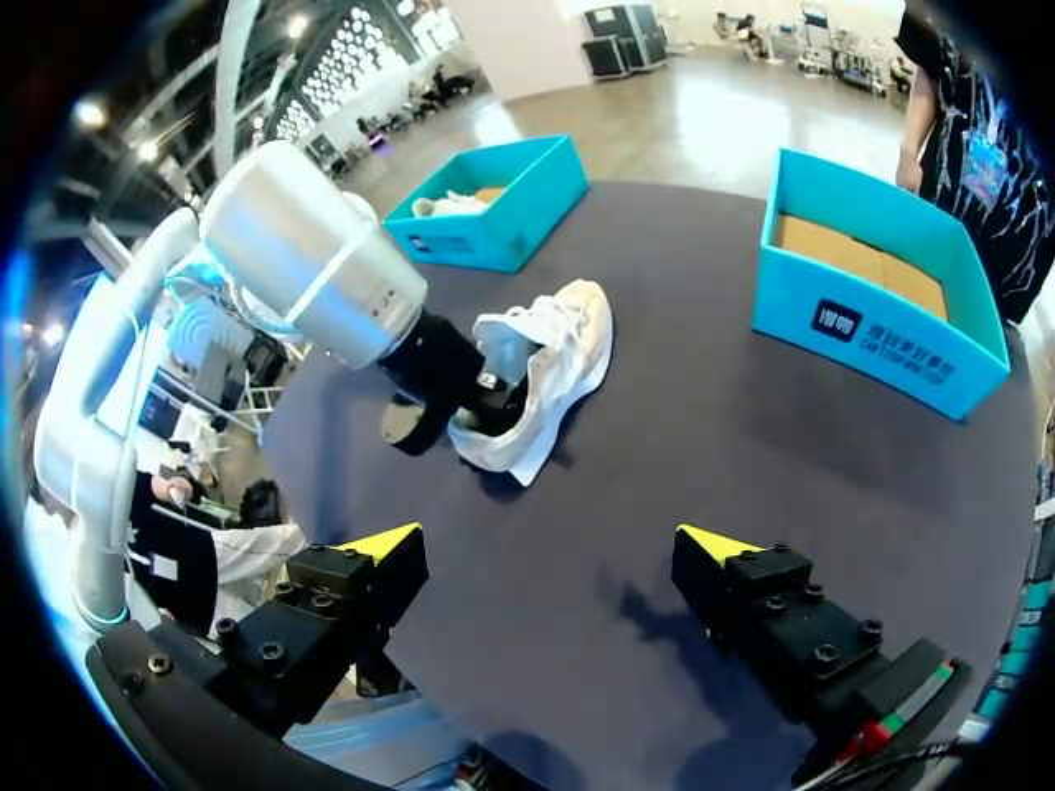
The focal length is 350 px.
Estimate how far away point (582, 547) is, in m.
0.360
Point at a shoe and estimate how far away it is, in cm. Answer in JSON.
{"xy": [554, 341], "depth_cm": 37.8}
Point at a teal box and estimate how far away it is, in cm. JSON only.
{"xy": [815, 305], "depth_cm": 29.0}
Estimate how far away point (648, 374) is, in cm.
42.3
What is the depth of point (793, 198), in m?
0.407
